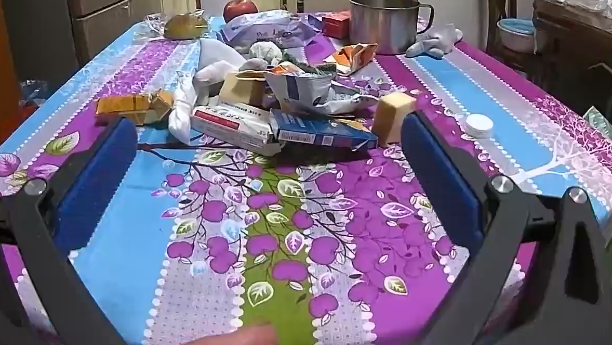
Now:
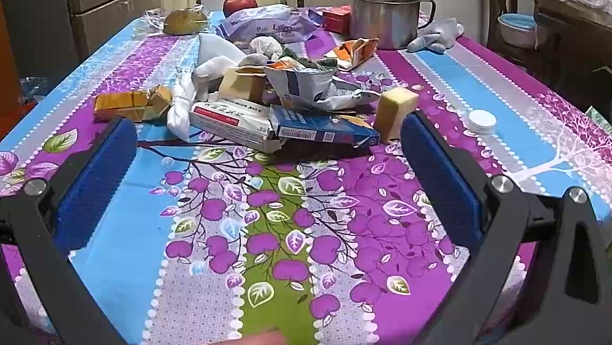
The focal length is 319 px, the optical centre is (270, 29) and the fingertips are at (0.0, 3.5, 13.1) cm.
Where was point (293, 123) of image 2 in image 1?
[293, 126]
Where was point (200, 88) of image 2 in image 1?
[201, 92]
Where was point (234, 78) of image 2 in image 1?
[234, 83]
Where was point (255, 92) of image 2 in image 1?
[255, 97]
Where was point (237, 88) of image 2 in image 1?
[237, 92]
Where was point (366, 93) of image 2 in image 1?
[365, 97]
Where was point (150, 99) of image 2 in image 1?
[151, 102]
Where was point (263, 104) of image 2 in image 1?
[263, 108]
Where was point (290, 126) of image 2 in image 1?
[290, 130]
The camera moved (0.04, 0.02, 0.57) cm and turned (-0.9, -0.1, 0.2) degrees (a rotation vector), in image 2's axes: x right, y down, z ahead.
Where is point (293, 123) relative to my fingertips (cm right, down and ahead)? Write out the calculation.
Same point in image 1: (293, 126)
Lens distortion: small
Corrected for the turn = (293, 126) rotated by (0.9, 0.1, -0.2) degrees = (294, 120)
Shift in y = 120 - 123 = -3 px, too small to triangulate
Estimated depth ~ 27.6 cm
Right of the camera ~ 2.0 cm
Down from the camera ~ 8.3 cm
Offset = (right, down, depth) - fingertips = (2.0, 8.3, 27.6) - (0.0, 3.5, 13.1) = (2.0, 4.8, 14.5) cm
Between the fingers? no
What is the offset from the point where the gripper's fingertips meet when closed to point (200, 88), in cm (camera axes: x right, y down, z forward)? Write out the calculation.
Same point in image 1: (201, 92)
Lens distortion: small
Corrected for the turn = (201, 92) rotated by (0.9, 0.1, -0.2) degrees = (202, 87)
Shift in x = 202 - 200 = 2 px, too small to triangulate
Estimated depth ~ 36.3 cm
Right of the camera ~ -8.3 cm
Down from the camera ~ 6.8 cm
Offset = (right, down, depth) - fingertips = (-8.3, 6.8, 36.3) - (0.0, 3.5, 13.1) = (-8.3, 3.3, 23.2) cm
Between the fingers? no
